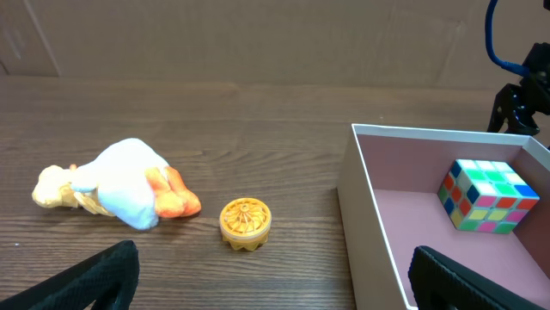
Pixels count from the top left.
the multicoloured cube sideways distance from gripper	Right by 0.209 meters.
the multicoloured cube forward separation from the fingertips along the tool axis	0.156 meters.
